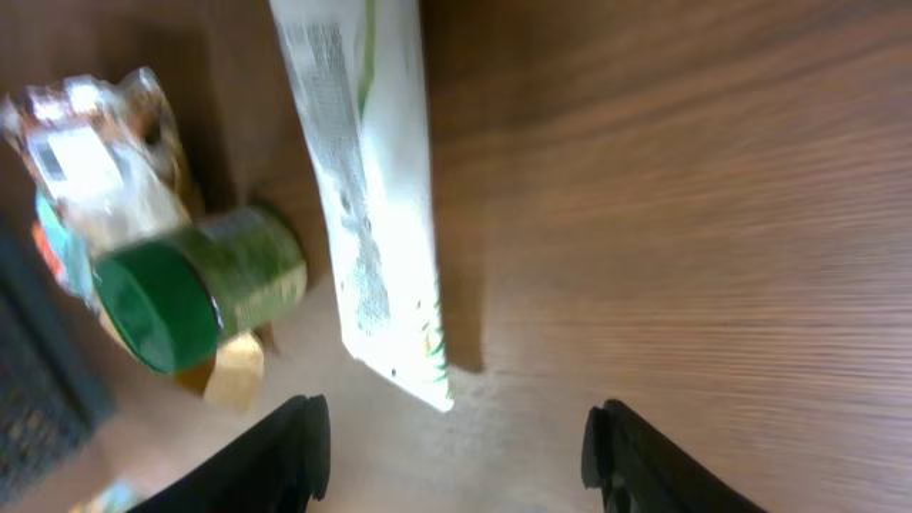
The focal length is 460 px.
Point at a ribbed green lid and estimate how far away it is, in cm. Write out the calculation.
Pixel: (150, 289)
Opposite edges: (129, 248), (189, 366)
Apparent size = √((189 - 129)² + (366 - 248)²) = 132 px
Physical size ≈ 6.1 cm
Depth = focal length · physical size / apparent size = 460 · 6.1 / 132 = 21.3 cm
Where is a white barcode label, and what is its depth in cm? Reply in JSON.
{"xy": [77, 166], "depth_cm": 29.6}
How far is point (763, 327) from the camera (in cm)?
14.5
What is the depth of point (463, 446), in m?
0.25
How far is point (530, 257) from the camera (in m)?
0.18
